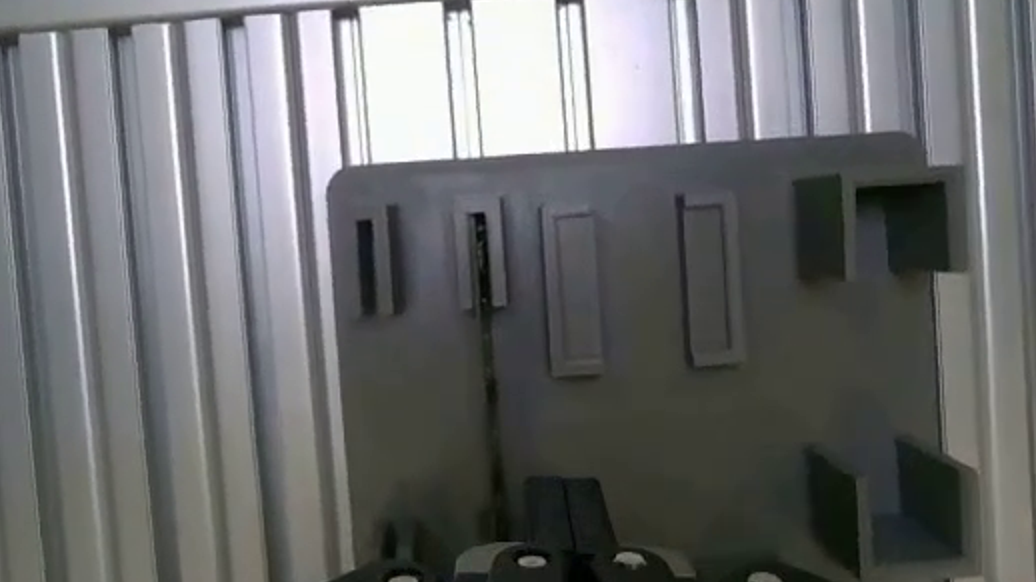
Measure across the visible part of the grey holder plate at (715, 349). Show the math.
Actual span: about 20.8 cm
Edge pixels: (343, 404), (936, 373)
Span in the image = sqrt((936 - 343)^2 + (404 - 373)^2) = 594 px
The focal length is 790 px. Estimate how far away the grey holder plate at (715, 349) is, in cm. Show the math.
Distance from the camera = focal length * actual span / span in the image = 790 * 20.8 / 594 = 27.7 cm
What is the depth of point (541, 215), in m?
0.265
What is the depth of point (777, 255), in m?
0.272
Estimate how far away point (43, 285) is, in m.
0.277
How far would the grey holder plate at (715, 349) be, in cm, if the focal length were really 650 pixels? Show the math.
Distance from the camera = focal length * actual span / span in the image = 650 * 20.8 / 594 = 22.8 cm
